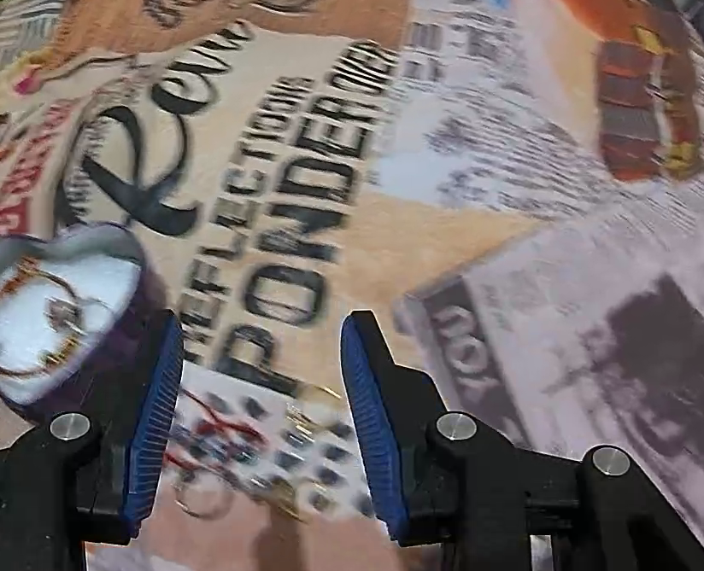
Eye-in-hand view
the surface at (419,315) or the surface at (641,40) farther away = The surface at (641,40).
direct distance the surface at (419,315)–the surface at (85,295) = 15.3 cm.
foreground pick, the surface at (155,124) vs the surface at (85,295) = The surface at (85,295).
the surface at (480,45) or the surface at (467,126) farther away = The surface at (480,45).
